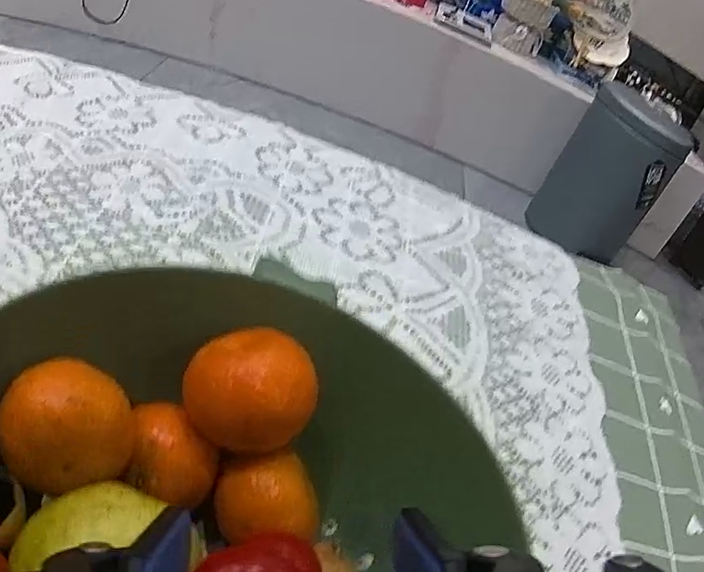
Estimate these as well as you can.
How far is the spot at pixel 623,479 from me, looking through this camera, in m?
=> Approx. 0.342 meters
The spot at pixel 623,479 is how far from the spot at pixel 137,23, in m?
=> Approx. 1.517 meters
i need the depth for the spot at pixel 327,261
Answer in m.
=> Approx. 0.388 meters
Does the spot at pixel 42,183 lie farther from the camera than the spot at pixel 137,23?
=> No
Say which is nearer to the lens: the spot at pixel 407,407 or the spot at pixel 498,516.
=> The spot at pixel 498,516
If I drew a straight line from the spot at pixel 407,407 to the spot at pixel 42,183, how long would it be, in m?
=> Approx. 0.269 meters
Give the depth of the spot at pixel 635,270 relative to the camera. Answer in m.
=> Approx. 1.564 meters
